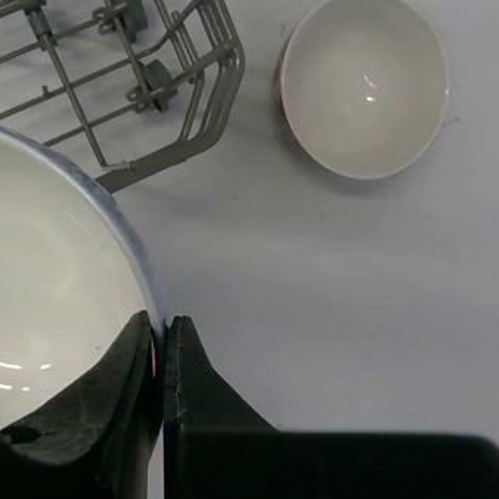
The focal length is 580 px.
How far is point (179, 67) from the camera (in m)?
0.392
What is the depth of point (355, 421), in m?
0.457
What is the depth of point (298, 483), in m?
0.032
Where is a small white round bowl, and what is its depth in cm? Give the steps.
Location: (363, 80)
Endpoints: (303, 22), (428, 147)
Span in pixels = √((428 - 303)² + (147 - 22)²) = 177 px
Physical span ≈ 11.4 cm
Depth = focal length · physical span / span in pixels = 580 · 11.4 / 177 = 37.4 cm
